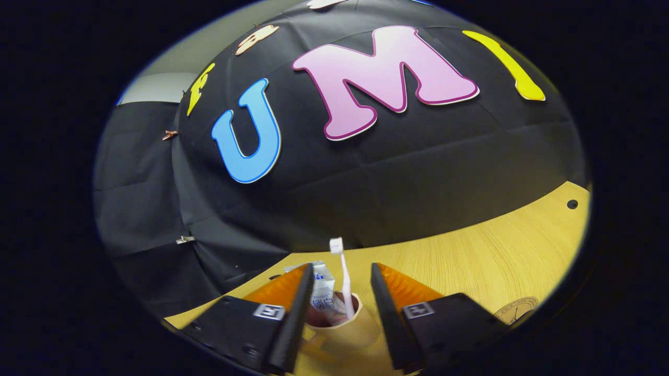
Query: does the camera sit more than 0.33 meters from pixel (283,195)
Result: yes
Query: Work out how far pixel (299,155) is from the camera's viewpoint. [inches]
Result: 14.6
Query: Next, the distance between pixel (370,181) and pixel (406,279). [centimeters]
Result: 26.9
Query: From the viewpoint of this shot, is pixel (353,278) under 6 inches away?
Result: no
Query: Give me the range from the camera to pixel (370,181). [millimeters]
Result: 350
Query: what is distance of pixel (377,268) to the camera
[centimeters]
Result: 12.5
